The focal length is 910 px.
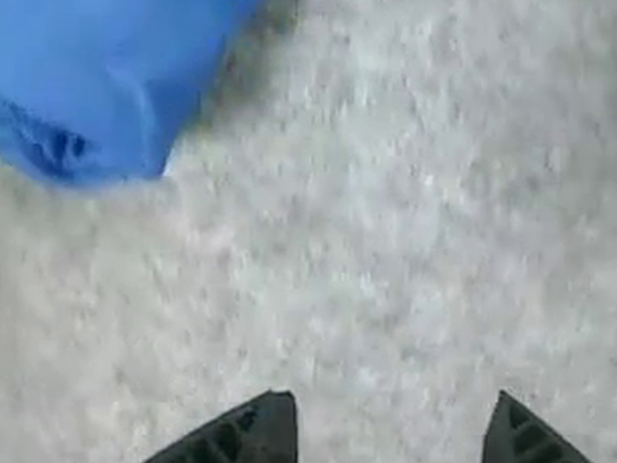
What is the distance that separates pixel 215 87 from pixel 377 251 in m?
0.050

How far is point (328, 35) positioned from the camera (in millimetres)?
192

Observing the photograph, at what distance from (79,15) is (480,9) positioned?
0.079 meters

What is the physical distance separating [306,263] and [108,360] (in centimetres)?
5.3

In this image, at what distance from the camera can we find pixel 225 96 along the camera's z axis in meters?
0.198

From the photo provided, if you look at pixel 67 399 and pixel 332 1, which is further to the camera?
pixel 67 399

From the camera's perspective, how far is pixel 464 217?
201 millimetres

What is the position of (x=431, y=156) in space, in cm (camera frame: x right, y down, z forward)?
(2.7, -1.6, 19.7)

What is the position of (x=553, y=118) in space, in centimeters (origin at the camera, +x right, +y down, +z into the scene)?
(5.2, -2.4, 19.3)

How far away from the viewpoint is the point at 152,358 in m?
0.215

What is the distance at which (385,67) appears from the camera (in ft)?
0.634

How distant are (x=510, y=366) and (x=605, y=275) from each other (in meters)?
0.030

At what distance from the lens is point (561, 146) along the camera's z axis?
195mm

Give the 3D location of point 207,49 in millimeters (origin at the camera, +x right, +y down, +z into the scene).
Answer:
(-19, -34, 173)

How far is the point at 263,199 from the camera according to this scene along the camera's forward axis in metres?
0.203

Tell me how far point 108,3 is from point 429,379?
0.356 feet

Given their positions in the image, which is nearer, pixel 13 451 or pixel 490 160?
pixel 490 160

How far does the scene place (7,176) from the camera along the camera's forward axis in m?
0.206

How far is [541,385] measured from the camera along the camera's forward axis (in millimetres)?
210

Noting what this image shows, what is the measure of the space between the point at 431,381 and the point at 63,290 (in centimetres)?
8.8
